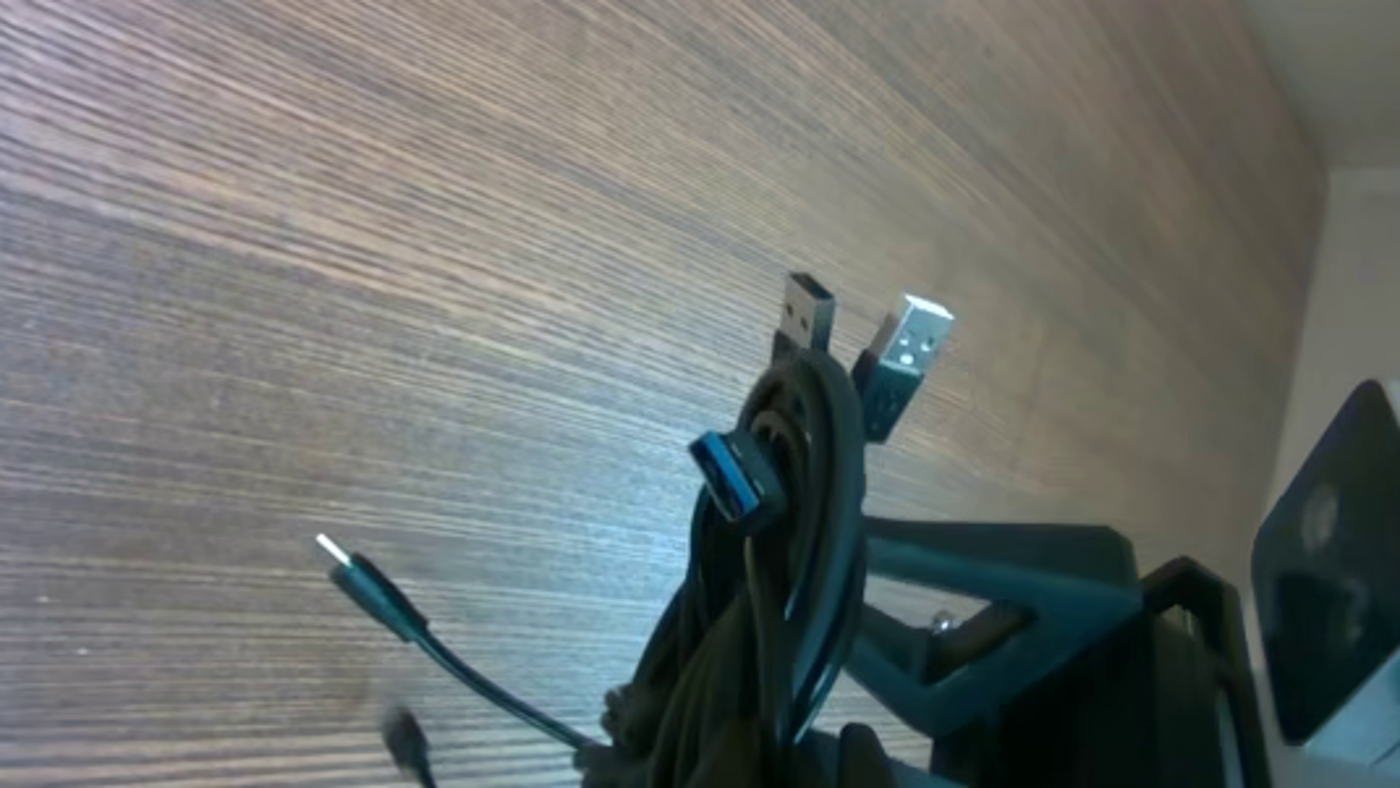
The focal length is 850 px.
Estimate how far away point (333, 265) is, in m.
0.23
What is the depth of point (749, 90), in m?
0.32
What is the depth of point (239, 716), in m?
0.22
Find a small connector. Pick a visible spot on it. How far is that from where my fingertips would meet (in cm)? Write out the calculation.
Where the fingertips would meet: at (794, 766), depth ≈ 9.5 cm
Small connector: at (739, 475), depth ≈ 11.9 cm
Forward = object depth - fingertip depth = 11.9 - 9.5 = 2.4 cm
Right of the fingertips ≈ -0.8 cm
Down from the fingertips ≈ -3.2 cm
Total distance = sqrt(forward^2 + right^2 + down^2) = sqrt(2.4^2 + (-0.8)^2 + (-3.2)^2) = 4.1 cm
